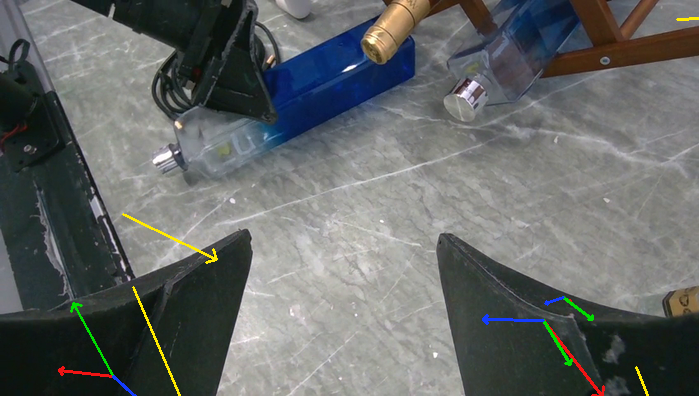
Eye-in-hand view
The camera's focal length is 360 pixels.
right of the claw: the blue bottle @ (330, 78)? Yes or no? no
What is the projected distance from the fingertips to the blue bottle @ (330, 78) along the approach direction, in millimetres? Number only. 260
